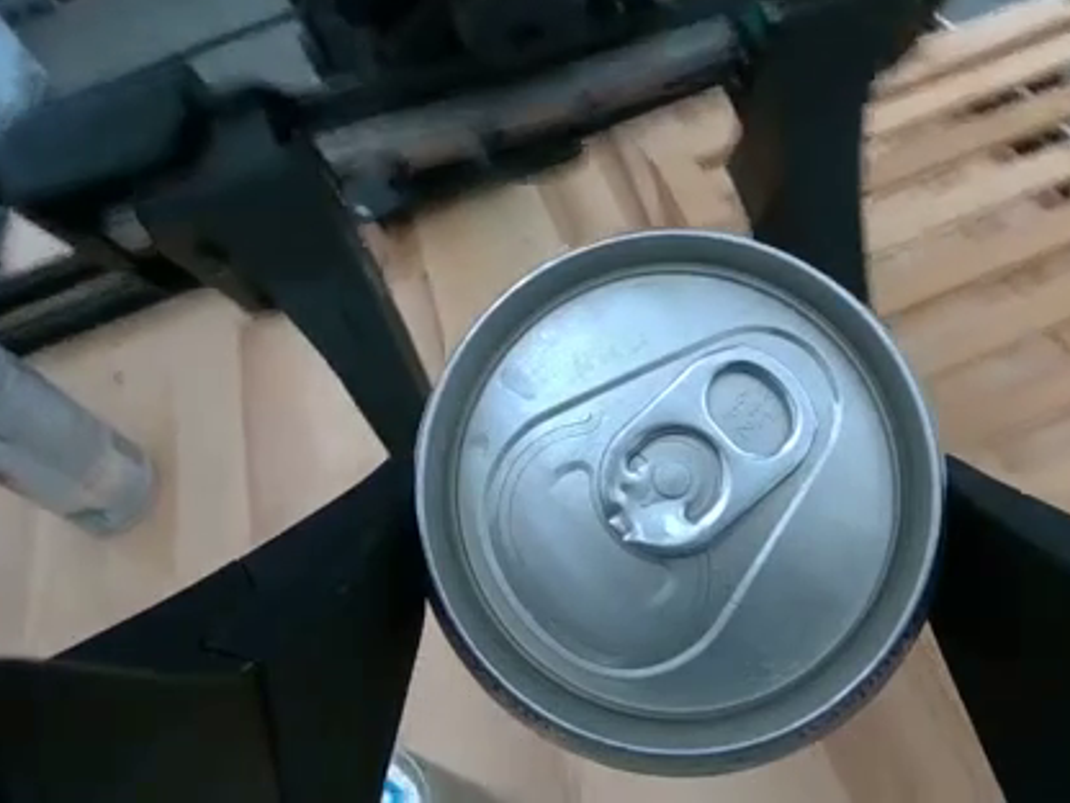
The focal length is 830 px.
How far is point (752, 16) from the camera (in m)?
0.16
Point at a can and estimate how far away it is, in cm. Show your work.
Position in the image: (680, 467)
Edge pixels: (417, 503), (942, 503)
Size in the image = 942 − 417 = 525 px
True size ≈ 5.7 cm
Depth = focal length × true size ÷ size in the image = 830 × 5.7 ÷ 525 = 9.0 cm
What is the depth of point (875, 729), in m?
0.36
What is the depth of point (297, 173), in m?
0.14
